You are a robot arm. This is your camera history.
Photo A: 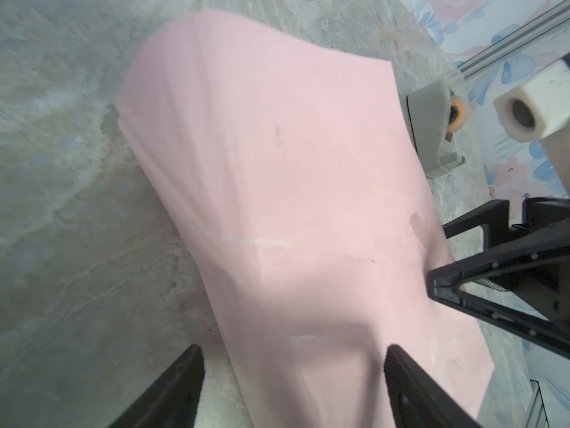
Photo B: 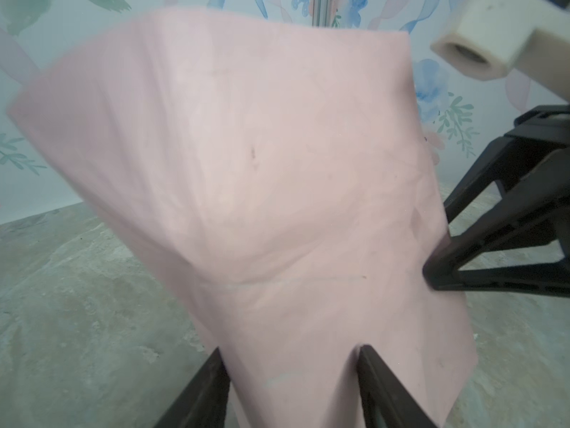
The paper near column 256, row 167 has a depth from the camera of 0.072 m.
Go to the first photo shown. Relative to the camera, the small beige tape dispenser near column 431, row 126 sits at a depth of 0.326 m.
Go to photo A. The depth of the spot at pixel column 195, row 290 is 0.131 m.
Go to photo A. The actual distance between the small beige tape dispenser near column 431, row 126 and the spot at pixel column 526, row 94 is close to 0.220 m.
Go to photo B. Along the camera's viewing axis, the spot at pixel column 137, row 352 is 0.209 m out.
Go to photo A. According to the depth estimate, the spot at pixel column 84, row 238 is 0.111 m from the camera.
